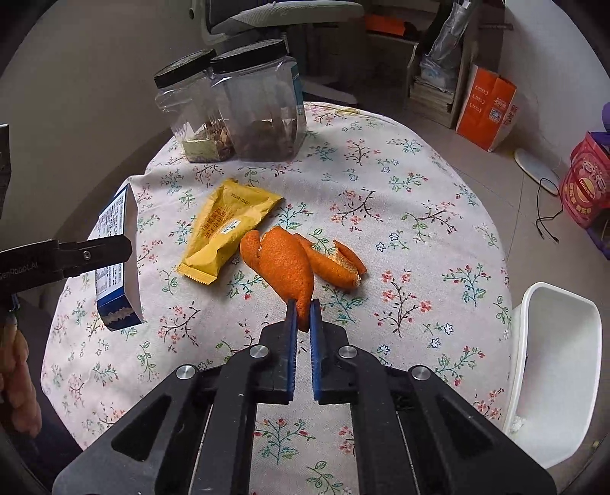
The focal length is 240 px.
Between pixel x=261, y=228 and pixel x=138, y=150, the one closer to the camera is pixel x=261, y=228.
Weighing pixel x=394, y=216 against pixel x=278, y=120 for camera distance, the nearer is pixel x=394, y=216.
Measured in 3D, the distance from pixel x=424, y=263 to pixel x=320, y=390 is 17.5 centimeters.
The range from the camera to pixel x=424, y=263 is 19.9 centimeters.
